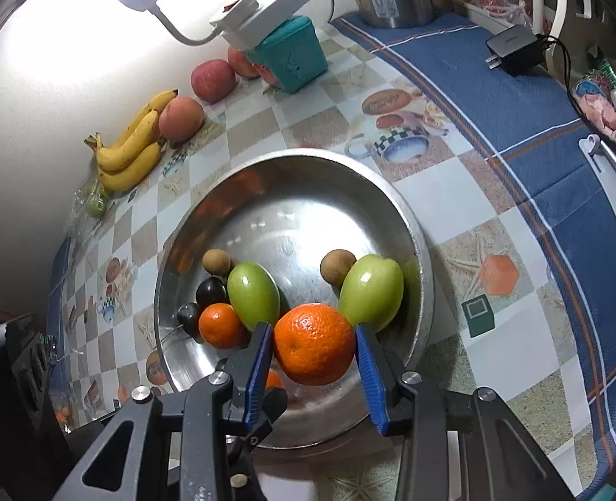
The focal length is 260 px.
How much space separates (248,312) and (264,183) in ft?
0.385

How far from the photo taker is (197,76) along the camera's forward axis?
32.0 cm

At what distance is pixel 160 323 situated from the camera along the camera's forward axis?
0.686ft

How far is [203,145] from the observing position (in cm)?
32.2

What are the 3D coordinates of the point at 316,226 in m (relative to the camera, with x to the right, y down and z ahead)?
(0.007, -0.019, 0.212)

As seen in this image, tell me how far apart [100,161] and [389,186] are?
489 mm

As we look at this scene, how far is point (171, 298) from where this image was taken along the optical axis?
0.737 feet

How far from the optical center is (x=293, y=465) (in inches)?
5.96

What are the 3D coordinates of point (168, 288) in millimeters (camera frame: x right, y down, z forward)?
(-136, 36, 225)

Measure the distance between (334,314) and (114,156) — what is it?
0.454 m

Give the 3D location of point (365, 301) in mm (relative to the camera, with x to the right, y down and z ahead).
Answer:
(33, 29, 143)

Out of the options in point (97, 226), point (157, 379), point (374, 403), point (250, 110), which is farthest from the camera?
point (97, 226)

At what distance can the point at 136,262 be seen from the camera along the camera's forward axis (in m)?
0.306

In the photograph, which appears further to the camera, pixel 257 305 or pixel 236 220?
pixel 236 220

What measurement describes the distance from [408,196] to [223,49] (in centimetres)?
42.6

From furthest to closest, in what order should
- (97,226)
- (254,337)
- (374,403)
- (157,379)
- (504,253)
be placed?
(97,226)
(157,379)
(504,253)
(254,337)
(374,403)

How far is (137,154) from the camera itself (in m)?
0.346

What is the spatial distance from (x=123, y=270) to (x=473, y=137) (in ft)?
1.518

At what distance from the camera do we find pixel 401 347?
0.458 feet

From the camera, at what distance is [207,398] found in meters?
0.065

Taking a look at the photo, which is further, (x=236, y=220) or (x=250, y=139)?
(x=250, y=139)

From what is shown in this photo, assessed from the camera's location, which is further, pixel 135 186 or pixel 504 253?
pixel 135 186

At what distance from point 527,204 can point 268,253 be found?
22.3 cm
